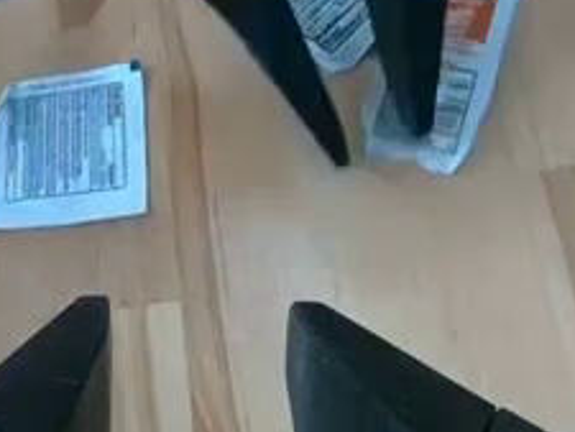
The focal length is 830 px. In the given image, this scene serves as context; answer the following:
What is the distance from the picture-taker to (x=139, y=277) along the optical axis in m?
0.222

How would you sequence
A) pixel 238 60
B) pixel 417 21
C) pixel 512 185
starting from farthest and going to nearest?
pixel 238 60 > pixel 512 185 > pixel 417 21

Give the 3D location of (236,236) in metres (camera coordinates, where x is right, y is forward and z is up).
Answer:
(-0.014, 0.224, -0.005)

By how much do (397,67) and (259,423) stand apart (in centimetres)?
9.3

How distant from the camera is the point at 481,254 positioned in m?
0.216

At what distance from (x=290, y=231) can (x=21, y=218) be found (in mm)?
78

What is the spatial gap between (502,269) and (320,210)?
4.6 centimetres

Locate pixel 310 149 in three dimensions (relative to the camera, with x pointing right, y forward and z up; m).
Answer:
(0.005, 0.231, 0.018)

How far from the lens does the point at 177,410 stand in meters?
0.209

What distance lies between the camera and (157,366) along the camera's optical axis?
0.700ft

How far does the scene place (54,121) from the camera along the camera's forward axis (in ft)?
0.795

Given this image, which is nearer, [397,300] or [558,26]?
[397,300]

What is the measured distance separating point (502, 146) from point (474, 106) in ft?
0.042

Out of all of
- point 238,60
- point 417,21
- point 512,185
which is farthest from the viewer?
point 238,60

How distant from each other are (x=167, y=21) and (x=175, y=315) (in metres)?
0.092

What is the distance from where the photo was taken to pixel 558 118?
0.742 feet

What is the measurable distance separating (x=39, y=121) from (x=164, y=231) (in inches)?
2.18

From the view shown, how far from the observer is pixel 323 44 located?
9.46 inches

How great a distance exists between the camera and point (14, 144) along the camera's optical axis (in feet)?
0.792

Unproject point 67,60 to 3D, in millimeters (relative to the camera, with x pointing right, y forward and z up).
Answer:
(-69, 250, 49)

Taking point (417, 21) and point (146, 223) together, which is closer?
point (417, 21)

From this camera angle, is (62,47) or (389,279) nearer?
(389,279)

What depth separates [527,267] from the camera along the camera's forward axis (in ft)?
0.700
